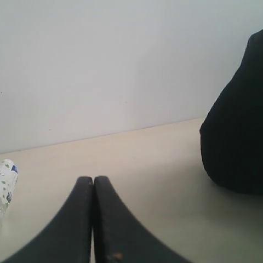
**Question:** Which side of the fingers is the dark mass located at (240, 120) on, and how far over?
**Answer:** right 0.183 m

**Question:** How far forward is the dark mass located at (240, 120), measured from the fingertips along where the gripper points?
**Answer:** about 0.212 m

